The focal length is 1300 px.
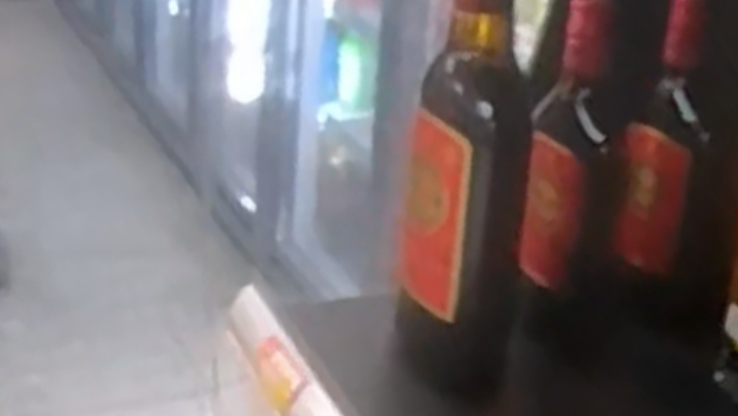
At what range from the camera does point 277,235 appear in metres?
2.88

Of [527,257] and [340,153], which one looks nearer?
[527,257]

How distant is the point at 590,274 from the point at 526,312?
1.81 inches

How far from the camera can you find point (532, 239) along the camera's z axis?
74.1 centimetres

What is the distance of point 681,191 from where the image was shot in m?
0.78

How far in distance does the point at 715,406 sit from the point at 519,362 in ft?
0.37

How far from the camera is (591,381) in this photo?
2.416 ft

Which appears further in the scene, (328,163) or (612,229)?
(328,163)

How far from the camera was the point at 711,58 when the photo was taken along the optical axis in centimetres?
76.6

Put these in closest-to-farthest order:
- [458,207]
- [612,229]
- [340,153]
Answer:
[458,207] < [612,229] < [340,153]

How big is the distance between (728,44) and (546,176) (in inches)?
5.63

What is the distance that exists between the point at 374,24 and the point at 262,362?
2.00 metres

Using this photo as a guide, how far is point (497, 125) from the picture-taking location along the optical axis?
27.27 inches

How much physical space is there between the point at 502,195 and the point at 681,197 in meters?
0.13

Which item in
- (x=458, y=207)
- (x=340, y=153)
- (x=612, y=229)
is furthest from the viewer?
(x=340, y=153)

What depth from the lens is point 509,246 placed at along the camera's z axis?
73.4 centimetres

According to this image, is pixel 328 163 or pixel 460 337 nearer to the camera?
pixel 460 337

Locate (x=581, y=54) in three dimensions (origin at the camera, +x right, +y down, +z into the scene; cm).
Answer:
(12.1, -8.7, 73.1)

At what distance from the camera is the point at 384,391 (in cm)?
73.5

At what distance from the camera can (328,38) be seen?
296.0 centimetres

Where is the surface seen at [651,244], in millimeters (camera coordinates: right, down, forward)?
(170, 22, 771)

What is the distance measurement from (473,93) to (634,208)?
0.13 metres

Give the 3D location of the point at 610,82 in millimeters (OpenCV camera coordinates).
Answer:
(142, -74, 750)
